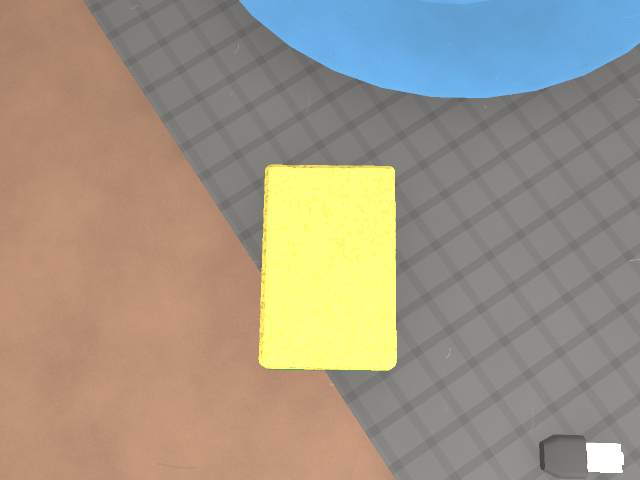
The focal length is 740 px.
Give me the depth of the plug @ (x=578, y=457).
0.308 m or so.

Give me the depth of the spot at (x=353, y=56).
0.343 m or so.

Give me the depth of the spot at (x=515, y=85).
0.337 m or so.

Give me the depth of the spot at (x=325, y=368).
0.313 m or so.

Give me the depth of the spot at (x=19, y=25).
0.371 m or so.

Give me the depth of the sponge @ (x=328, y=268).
0.313 m or so.

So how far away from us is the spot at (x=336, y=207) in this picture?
Its depth is about 0.319 m.

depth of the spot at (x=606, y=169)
I'd say 0.348 m.

